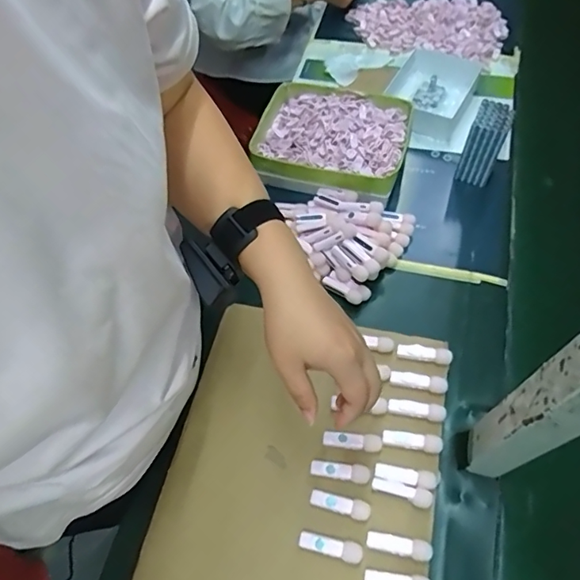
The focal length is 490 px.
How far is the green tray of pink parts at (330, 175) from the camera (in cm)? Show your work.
Edge pixels: (256, 128), (405, 157)
Actual size across the line of sight: about 24.7 cm
Apparent size = sqrt((405 - 256)^2 + (157 - 128)^2) = 152 px
Depth = focal length * actual size / apparent size = 490 * 24.7 / 152 = 79.6 cm
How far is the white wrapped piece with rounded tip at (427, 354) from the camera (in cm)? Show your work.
Edge pixels: (396, 349), (452, 358)
Actual size across the line of sight: about 6.9 cm
Apparent size = sqrt((452 - 396)^2 + (358 - 349)^2) = 57 px
Depth = focal length * actual size / apparent size = 490 * 6.9 / 57 = 59.3 cm
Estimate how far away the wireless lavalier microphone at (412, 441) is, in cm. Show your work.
Edge pixels: (381, 437), (443, 445)
Actual size across the line of sight: about 6.9 cm
Apparent size = sqrt((443 - 381)^2 + (445 - 437)^2) = 63 px
Depth = focal length * actual size / apparent size = 490 * 6.9 / 63 = 53.7 cm
